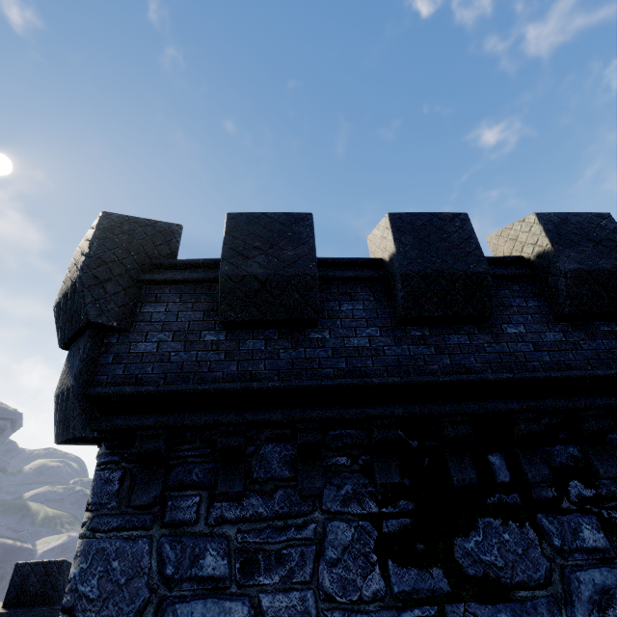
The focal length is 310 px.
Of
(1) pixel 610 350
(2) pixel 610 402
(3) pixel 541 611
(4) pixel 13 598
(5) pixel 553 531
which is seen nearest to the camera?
(3) pixel 541 611

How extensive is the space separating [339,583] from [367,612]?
1.29 feet

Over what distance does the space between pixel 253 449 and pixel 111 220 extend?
400cm

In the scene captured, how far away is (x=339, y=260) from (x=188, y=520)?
415 cm

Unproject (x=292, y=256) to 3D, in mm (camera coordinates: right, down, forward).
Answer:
(-230, -745, 4453)

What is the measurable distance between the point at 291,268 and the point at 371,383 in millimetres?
1915

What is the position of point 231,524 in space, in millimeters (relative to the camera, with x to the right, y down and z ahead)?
(-936, 2645, 3770)

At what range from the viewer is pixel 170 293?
4.67 metres

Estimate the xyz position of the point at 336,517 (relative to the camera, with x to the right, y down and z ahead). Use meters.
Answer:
(0.36, 2.61, 3.86)

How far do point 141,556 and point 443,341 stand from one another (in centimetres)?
469

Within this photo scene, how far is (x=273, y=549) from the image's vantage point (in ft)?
12.1

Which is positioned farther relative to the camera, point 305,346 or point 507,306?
point 507,306

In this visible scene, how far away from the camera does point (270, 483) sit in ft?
13.1

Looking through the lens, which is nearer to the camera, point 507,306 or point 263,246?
point 263,246

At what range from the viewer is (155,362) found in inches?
164

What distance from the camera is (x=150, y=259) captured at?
497 centimetres

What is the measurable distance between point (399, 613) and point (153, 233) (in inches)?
242

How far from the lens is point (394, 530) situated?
3.82m

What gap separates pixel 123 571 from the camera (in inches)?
139

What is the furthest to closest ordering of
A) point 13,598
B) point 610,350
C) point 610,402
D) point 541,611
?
point 13,598 > point 610,350 > point 610,402 > point 541,611

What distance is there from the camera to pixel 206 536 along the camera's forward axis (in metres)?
3.70

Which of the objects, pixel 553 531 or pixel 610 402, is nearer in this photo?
pixel 553 531

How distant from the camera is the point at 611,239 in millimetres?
4918
